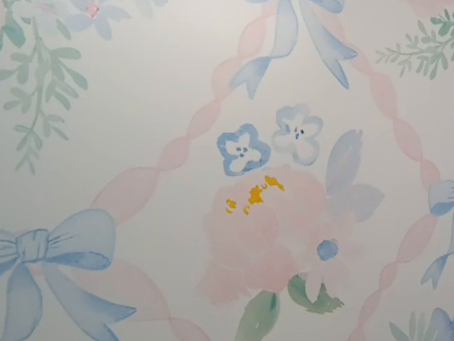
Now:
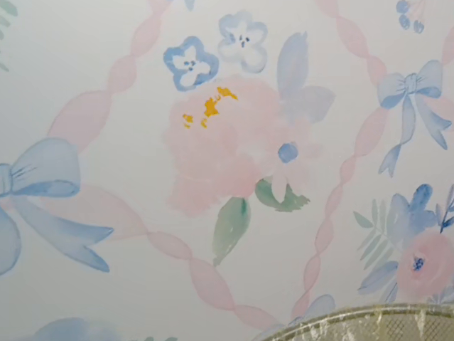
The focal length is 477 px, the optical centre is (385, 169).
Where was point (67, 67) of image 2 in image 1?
[122, 142]
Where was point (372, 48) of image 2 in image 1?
[427, 152]
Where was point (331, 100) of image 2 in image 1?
[379, 201]
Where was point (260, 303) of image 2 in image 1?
out of view
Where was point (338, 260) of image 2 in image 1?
out of view
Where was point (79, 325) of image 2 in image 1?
out of view
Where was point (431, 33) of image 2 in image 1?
out of view
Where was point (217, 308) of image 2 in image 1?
out of view
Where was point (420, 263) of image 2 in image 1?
out of view
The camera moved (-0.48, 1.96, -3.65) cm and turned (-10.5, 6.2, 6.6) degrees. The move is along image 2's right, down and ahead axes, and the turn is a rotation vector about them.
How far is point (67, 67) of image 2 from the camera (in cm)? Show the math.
Same point in image 1: (122, 142)
Lens distortion: small, but non-square pixels can throw off triangulation
Estimated depth ≈ 50.1 cm
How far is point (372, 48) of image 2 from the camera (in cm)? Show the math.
Same point in image 1: (427, 152)
Lens distortion: small, but non-square pixels can throw off triangulation
Estimated depth ≈ 72.8 cm
